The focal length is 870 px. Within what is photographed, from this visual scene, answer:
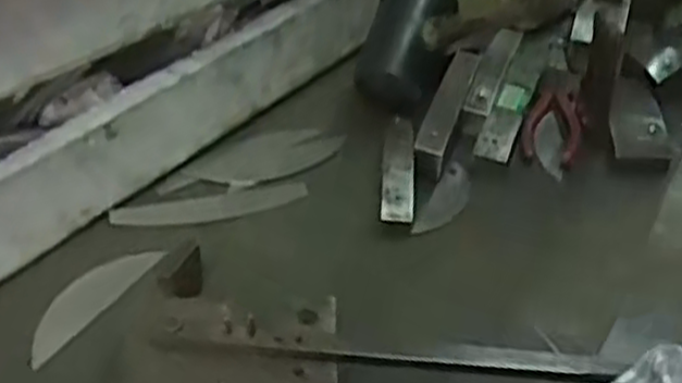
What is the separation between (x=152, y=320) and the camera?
586 mm

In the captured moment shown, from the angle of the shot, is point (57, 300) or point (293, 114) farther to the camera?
point (293, 114)

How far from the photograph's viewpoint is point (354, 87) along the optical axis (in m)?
0.836

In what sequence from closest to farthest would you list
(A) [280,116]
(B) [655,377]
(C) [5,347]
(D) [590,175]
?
(B) [655,377] → (C) [5,347] → (D) [590,175] → (A) [280,116]

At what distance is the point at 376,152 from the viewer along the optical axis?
28.68 inches

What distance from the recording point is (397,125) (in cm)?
74.7

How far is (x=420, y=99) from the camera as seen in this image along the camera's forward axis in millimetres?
797

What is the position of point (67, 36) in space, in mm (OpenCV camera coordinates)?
(-190, -108, 617)

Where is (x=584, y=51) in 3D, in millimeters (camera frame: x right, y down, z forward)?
(250, -144, 878)

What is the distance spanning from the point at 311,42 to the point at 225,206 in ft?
0.660

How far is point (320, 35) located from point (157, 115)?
20.2 cm

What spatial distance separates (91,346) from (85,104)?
20.7cm

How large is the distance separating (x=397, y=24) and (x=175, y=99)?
195 millimetres

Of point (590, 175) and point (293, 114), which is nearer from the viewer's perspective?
point (590, 175)

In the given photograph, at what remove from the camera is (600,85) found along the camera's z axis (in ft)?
2.821

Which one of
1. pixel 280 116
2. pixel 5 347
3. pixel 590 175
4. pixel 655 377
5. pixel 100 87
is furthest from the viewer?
pixel 280 116

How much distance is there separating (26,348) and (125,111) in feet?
0.613

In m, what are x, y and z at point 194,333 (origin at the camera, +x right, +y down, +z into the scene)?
(-0.094, 0.091, 0.570)

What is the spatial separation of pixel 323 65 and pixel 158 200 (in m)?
0.227

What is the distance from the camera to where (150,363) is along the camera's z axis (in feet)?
1.850

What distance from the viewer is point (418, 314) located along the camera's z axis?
2.221 feet

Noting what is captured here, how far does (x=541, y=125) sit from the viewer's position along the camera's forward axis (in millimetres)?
811

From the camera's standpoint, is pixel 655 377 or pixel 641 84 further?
pixel 641 84
